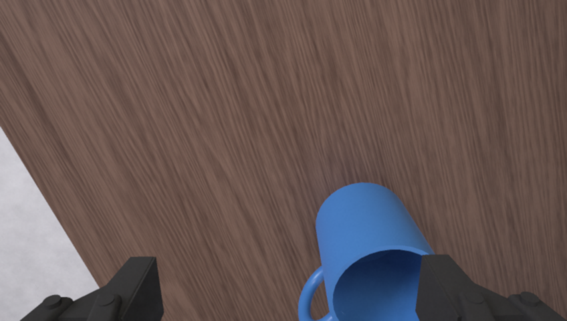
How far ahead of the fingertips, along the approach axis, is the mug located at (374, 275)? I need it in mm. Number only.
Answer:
160
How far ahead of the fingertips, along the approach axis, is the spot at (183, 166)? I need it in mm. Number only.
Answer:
183
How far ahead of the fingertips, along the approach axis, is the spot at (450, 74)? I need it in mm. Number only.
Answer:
185
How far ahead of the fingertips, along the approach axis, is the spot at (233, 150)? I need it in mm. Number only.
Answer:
183
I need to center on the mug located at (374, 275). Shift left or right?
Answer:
right
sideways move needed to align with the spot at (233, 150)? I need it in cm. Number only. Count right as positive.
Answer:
-4.3
